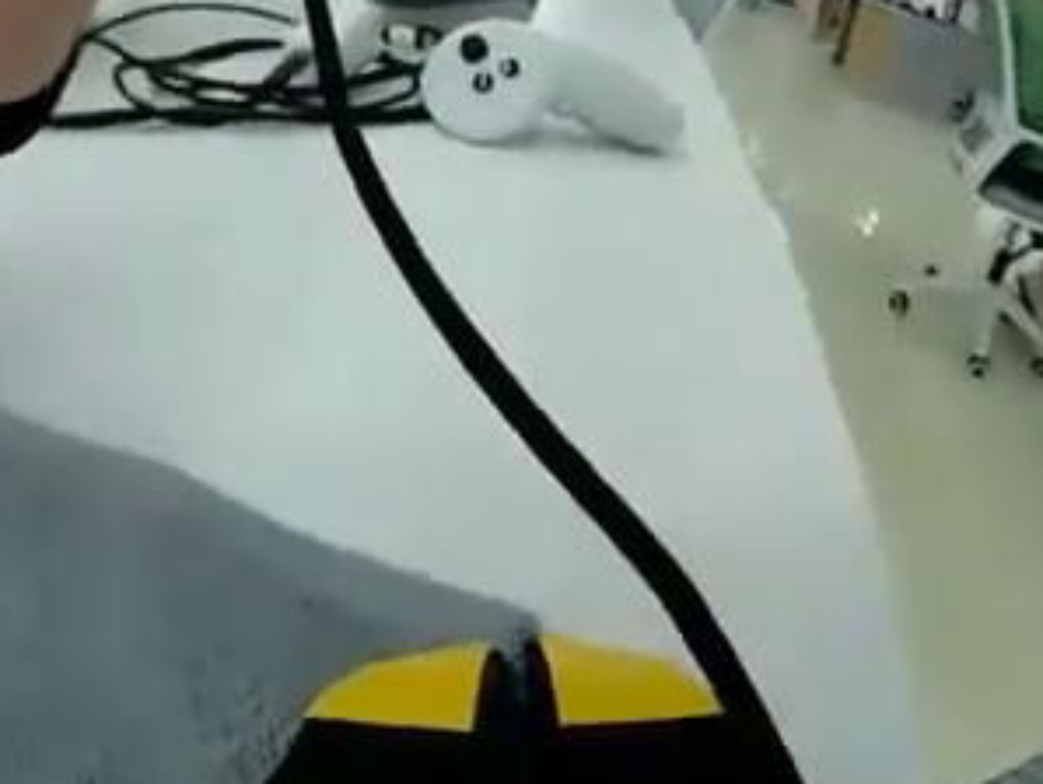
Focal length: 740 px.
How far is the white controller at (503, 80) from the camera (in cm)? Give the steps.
Real size: about 11.6 cm
Endpoints: (421, 77), (648, 87)
Size in the image = sqrt((648 - 421)^2 + (87 - 77)^2) = 227 px
Depth = focal length * real size / size in the image = 740 * 11.6 / 227 = 37.8 cm
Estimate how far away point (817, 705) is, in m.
0.129
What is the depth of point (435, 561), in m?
0.147
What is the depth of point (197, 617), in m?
0.121
